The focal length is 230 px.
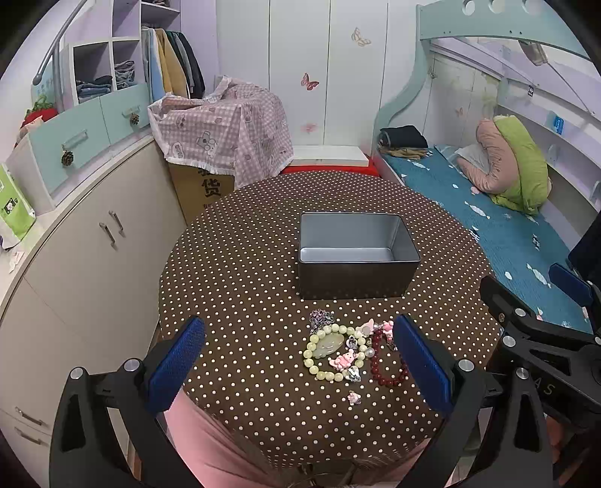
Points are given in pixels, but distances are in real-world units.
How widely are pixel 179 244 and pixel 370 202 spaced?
0.382 m

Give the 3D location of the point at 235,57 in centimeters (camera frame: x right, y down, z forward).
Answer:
(-45.7, -133.8, 112.7)

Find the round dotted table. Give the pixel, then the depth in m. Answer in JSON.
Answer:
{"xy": [244, 270], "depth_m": 0.333}

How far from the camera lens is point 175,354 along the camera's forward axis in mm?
75

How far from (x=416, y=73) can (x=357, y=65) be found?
0.453m

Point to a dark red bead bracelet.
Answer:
[387, 369]

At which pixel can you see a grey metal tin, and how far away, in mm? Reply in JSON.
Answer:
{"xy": [357, 255], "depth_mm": 346}

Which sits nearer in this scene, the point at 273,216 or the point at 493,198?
the point at 273,216

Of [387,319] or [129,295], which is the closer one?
[387,319]

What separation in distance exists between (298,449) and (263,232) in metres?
0.326

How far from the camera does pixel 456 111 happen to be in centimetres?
131.9

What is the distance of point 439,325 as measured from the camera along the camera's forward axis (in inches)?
10.06

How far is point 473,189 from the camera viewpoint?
3.795 feet

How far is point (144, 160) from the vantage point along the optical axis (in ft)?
2.638

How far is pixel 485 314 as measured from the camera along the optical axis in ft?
0.837

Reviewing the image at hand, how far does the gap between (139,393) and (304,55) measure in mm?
1779

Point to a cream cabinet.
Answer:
[94, 240]

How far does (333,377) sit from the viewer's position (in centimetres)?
21.6

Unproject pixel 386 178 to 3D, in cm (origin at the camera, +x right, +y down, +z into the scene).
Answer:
(56.4, -48.8, 142.0)

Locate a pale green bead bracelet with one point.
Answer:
(331, 353)

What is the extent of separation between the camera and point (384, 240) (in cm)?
34.5

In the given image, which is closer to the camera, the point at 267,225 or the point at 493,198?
the point at 267,225
